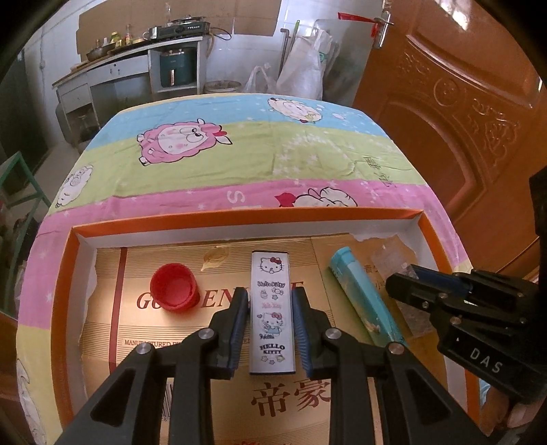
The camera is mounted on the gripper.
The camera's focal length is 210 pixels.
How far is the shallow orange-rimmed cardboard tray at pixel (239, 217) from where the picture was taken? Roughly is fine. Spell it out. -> Thirteen centimetres
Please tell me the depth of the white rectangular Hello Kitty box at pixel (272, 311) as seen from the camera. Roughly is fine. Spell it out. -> Twelve centimetres
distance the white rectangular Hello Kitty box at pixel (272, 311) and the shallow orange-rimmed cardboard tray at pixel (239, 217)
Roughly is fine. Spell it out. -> Six centimetres
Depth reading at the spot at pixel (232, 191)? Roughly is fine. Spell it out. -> Eighteen centimetres
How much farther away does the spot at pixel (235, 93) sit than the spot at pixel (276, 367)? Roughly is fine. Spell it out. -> Twenty-three centimetres
